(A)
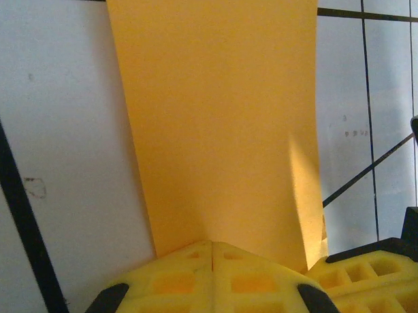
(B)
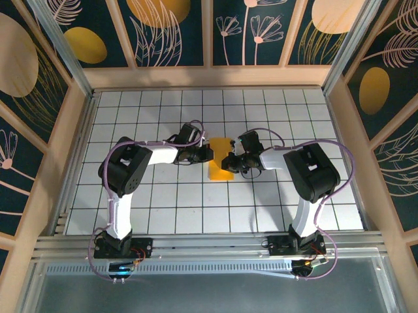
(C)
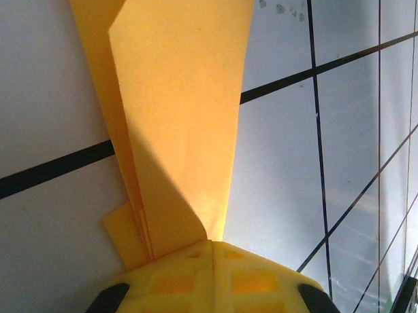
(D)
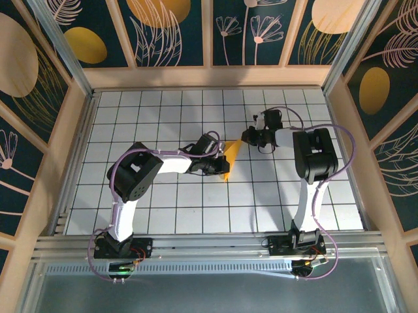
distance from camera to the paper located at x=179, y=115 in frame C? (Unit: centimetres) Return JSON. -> {"result_cm": 7.8}
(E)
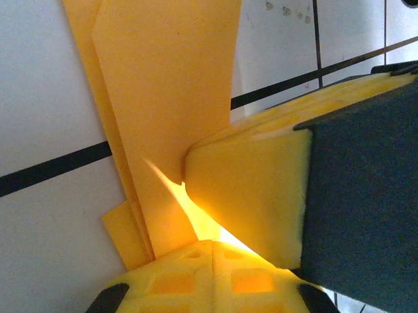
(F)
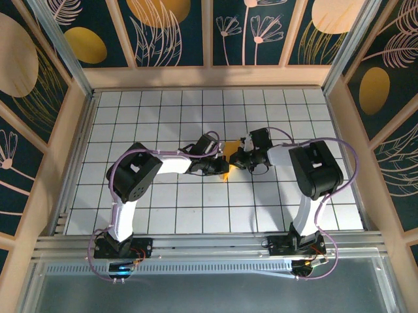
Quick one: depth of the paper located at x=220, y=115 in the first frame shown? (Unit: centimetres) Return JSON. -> {"result_cm": 9.6}
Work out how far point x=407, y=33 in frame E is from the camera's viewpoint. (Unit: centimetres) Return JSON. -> {"result_cm": 22.9}
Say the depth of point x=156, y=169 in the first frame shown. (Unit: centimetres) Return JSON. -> {"result_cm": 8.2}
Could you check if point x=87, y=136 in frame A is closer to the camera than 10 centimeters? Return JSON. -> {"result": true}
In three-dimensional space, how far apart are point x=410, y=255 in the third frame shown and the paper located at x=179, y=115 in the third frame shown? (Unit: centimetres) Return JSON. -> {"result_cm": 42.7}
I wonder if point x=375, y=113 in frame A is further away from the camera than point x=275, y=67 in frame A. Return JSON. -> {"result": true}
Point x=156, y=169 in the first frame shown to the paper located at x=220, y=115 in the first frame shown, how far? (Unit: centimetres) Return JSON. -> {"result_cm": 3.1}
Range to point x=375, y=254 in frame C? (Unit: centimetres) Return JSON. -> {"result_cm": 24.9}
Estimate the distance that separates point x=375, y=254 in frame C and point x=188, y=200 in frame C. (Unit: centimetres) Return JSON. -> {"result_cm": 24.2}
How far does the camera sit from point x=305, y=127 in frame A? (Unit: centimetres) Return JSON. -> {"result_cm": 13.2}
